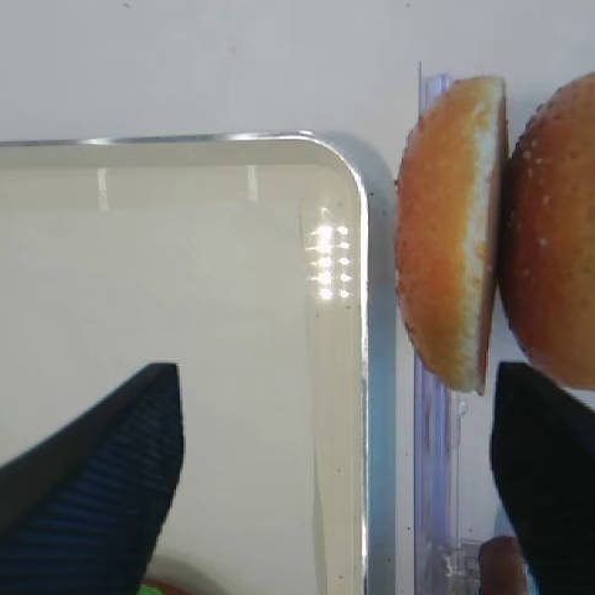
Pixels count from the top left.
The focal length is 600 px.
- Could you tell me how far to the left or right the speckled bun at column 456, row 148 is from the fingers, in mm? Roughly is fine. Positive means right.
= 30
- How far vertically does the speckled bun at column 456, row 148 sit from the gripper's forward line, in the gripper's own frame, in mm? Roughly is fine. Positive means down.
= -44
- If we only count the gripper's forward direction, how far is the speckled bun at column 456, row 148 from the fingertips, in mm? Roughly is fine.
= 44
